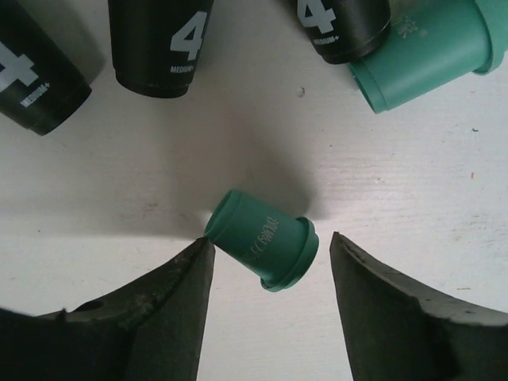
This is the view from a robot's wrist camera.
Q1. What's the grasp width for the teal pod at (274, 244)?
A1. 2.7cm

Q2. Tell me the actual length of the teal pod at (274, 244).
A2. 4.5cm

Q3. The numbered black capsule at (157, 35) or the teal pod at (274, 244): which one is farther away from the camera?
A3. The teal pod

